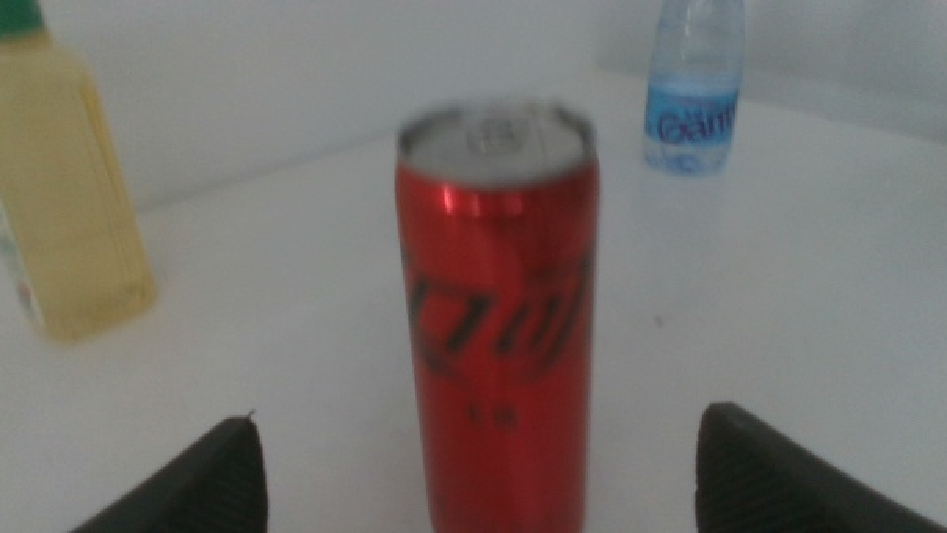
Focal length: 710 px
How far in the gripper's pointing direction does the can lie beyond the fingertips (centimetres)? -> ~7.0 cm.
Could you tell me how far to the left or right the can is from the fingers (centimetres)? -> Right: 0.8 cm.
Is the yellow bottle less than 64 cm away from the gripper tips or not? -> Yes.
